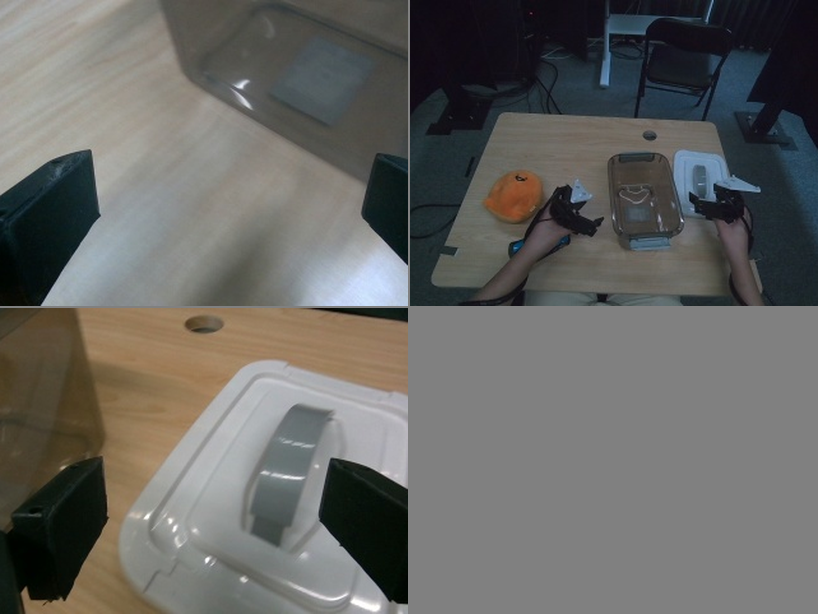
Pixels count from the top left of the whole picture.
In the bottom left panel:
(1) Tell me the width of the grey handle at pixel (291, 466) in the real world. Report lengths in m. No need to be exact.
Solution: Around 0.03 meters
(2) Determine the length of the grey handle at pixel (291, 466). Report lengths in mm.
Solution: Around 91 millimeters
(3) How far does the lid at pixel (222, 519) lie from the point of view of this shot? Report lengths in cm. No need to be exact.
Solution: Around 18 centimeters
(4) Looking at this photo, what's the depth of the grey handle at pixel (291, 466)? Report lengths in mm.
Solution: Around 157 millimeters
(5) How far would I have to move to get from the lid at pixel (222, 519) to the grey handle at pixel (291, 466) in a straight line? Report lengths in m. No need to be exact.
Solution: Around 0.06 meters
